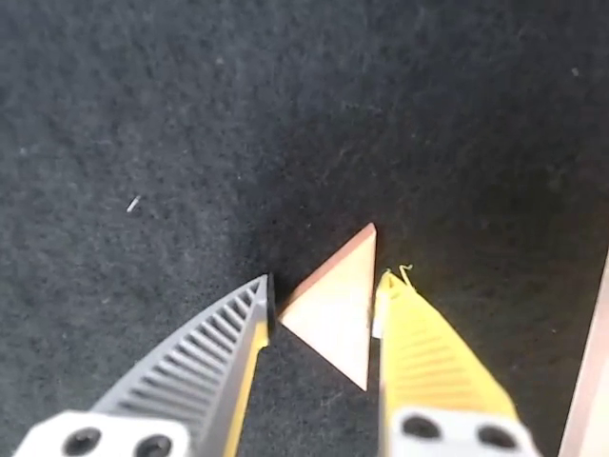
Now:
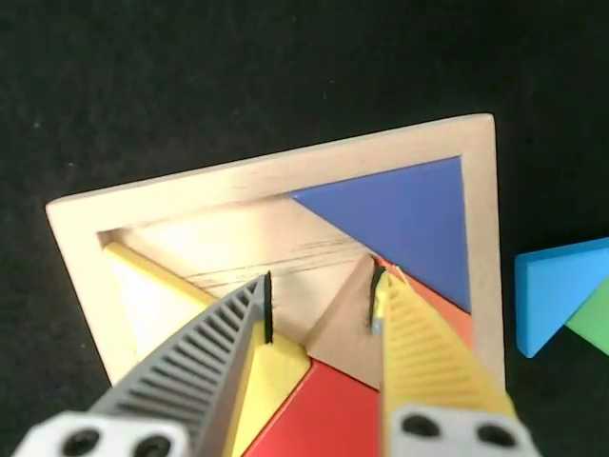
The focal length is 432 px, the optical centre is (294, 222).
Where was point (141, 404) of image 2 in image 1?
on the gripper
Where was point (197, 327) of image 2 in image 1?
on the gripper
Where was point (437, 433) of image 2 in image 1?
on the gripper
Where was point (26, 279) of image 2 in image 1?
[546, 245]
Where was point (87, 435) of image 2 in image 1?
on the gripper
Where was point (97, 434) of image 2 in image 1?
on the gripper
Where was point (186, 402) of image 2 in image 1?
on the gripper
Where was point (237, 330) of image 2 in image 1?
on the gripper
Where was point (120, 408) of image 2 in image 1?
on the gripper
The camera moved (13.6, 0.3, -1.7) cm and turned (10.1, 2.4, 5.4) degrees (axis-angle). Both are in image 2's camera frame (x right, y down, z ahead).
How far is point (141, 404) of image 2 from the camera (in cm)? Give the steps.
Same point in image 1: it moves with the camera, so can't triangulate
Estimated depth ≈ 8.1 cm
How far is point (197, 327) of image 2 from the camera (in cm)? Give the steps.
Same point in image 1: it moves with the camera, so can't triangulate
Estimated depth ≈ 10.2 cm
